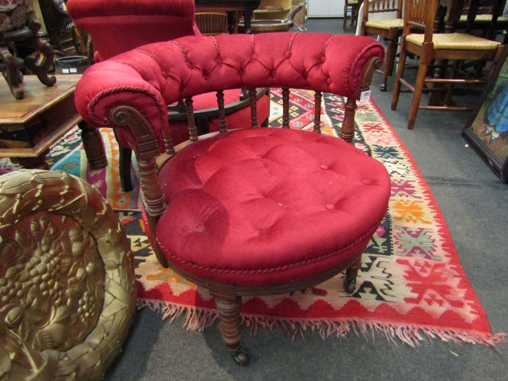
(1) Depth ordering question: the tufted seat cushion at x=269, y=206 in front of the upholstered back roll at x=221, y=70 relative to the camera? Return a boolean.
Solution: True
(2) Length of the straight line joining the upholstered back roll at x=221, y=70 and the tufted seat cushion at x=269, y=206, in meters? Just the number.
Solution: 0.43
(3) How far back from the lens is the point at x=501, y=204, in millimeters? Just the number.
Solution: 1432
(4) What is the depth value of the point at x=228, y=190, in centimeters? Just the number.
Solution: 87
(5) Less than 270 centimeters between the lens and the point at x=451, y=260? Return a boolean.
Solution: True
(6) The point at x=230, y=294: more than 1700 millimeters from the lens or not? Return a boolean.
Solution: False
